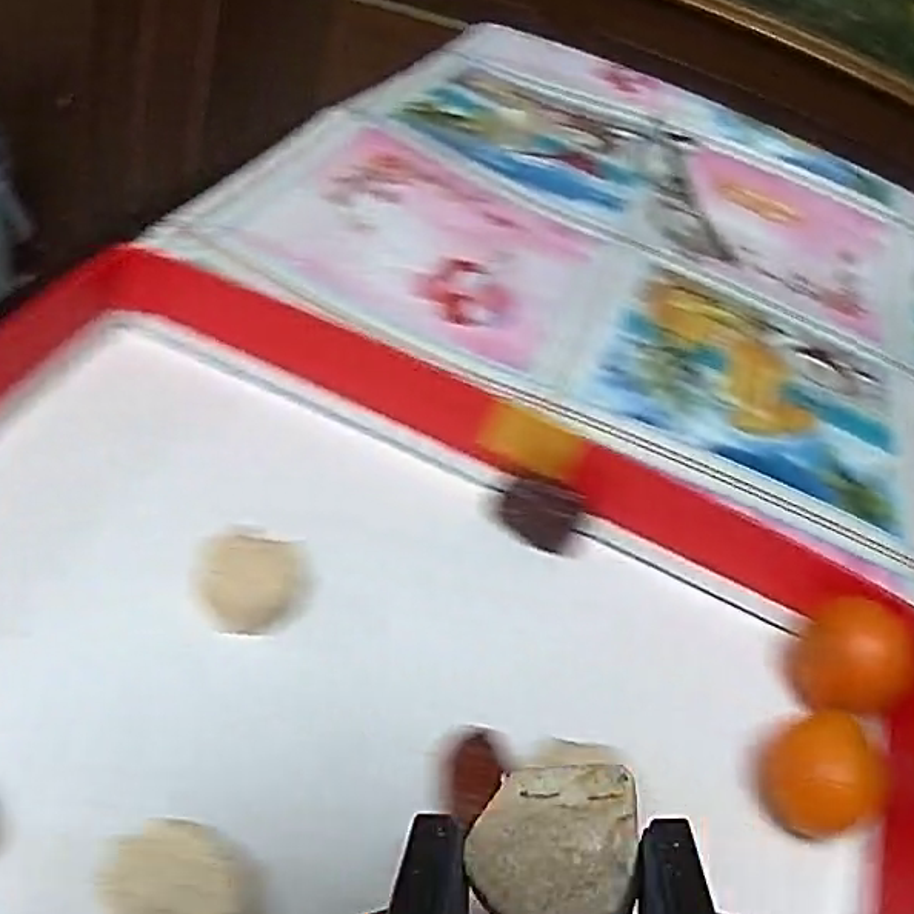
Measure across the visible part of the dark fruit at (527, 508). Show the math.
True span ≈ 2.4 cm
Opposite edges: (494, 494), (582, 532)
Span in pixels = √((582 - 494)² + (532 - 494)²) = 96 px
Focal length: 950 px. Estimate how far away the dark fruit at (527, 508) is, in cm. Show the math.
Distance from the camera = focal length × true span / span in pixels = 950 × 2.4 / 96 = 23.8 cm
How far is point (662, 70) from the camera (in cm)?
106.6
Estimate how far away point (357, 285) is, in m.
0.307
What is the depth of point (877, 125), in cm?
104.1
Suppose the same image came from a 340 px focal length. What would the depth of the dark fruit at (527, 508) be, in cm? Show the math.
Distance from the camera = focal length × true span / span in pixels = 340 × 2.4 / 96 = 8.5 cm
